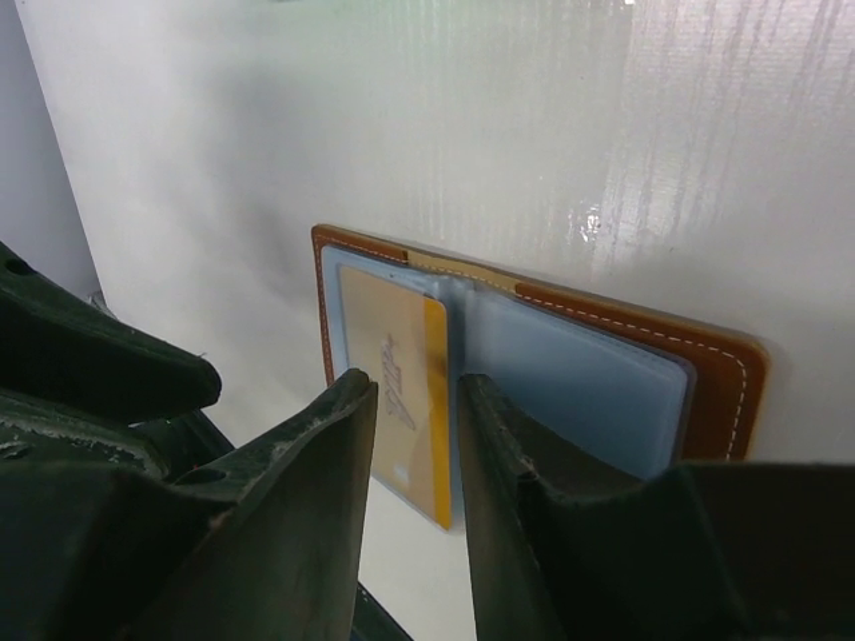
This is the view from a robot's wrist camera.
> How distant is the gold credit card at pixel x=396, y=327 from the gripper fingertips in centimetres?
2.9 cm.
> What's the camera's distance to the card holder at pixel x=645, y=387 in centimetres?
11.8 cm.
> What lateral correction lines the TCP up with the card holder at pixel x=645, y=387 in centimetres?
5.2 cm to the right.
